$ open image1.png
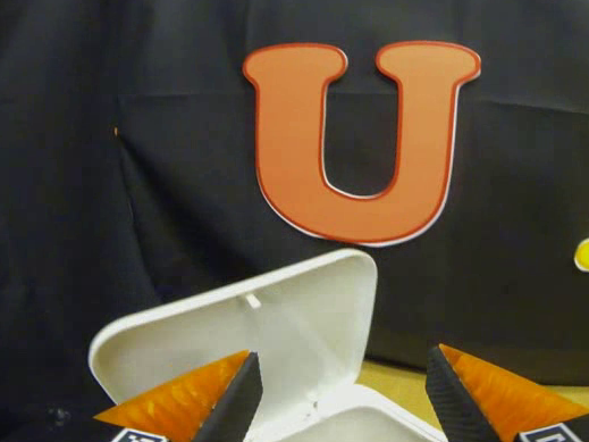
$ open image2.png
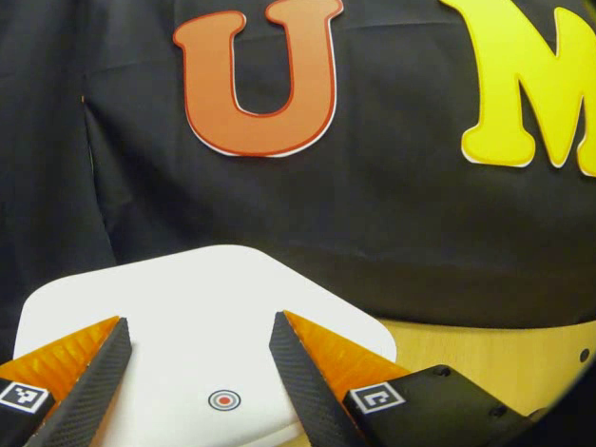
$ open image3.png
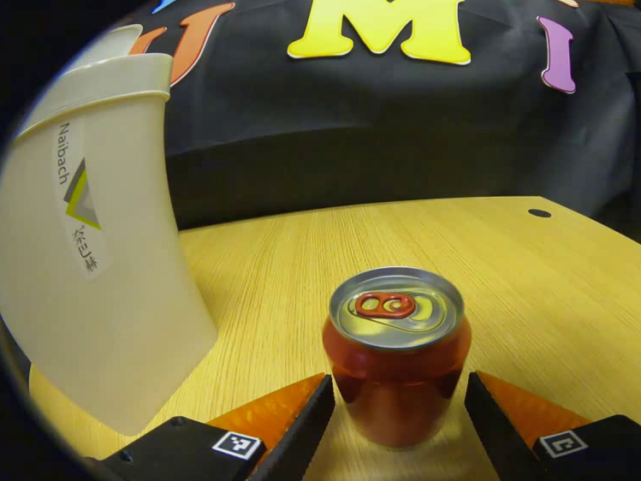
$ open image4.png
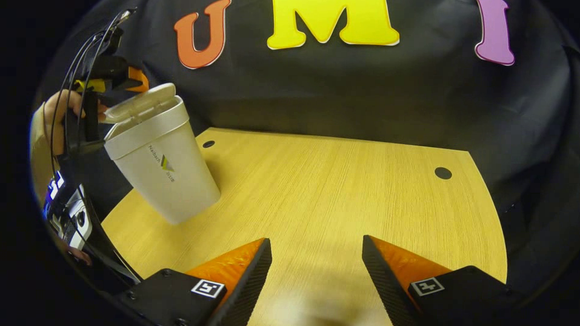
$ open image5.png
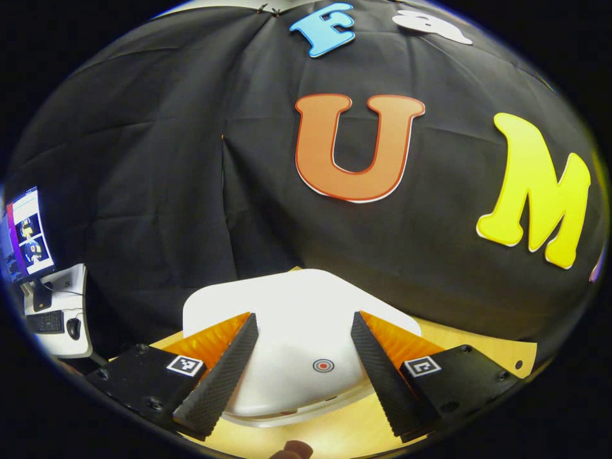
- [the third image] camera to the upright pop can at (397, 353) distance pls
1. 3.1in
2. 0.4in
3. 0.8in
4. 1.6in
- 1
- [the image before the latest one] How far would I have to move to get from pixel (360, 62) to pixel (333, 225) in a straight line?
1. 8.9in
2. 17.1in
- 2
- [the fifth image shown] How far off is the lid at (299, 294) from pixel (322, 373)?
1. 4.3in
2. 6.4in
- 1
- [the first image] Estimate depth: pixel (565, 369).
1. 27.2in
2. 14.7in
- 2
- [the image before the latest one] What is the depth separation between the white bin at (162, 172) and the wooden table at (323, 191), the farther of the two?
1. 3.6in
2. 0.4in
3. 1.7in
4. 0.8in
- 1
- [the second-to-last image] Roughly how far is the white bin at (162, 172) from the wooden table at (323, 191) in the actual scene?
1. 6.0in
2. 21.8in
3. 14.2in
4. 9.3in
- 3
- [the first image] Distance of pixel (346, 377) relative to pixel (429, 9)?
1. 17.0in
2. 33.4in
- 1
